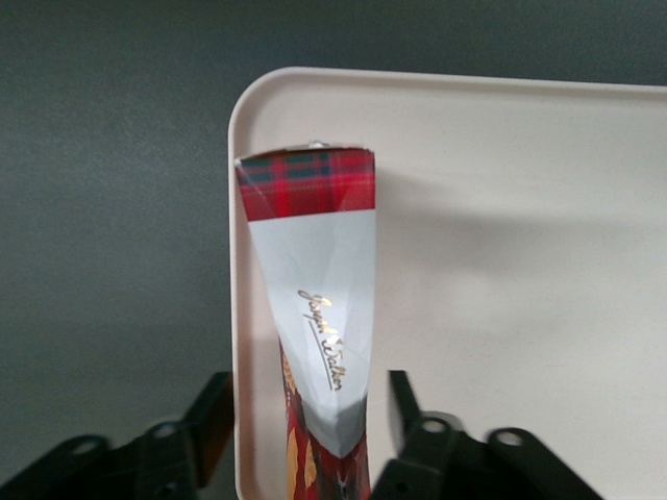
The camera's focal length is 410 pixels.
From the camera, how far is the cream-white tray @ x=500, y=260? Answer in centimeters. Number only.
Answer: 23.4
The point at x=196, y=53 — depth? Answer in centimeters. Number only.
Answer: 20.4
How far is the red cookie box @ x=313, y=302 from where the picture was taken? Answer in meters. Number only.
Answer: 0.116
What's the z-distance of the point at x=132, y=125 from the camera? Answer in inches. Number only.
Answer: 8.2
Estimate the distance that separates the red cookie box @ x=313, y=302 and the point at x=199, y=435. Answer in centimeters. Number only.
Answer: 5.1
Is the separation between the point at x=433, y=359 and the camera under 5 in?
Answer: no
